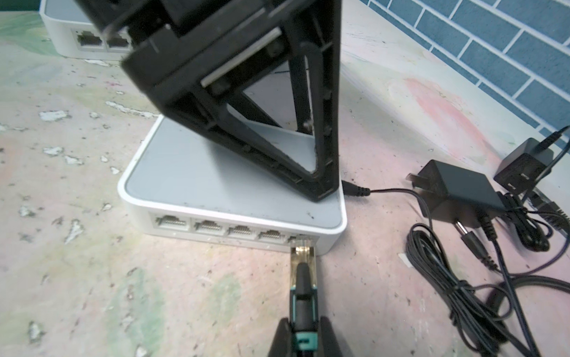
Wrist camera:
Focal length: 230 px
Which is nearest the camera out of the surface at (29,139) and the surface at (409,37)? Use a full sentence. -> In the comparison between the surface at (29,139) and the surface at (409,37), the closer to the camera is the surface at (29,139).
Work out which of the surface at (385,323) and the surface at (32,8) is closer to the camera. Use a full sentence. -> In the depth comparison of the surface at (385,323) and the surface at (32,8), the closer one is the surface at (385,323).
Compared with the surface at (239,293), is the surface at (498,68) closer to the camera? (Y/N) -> N
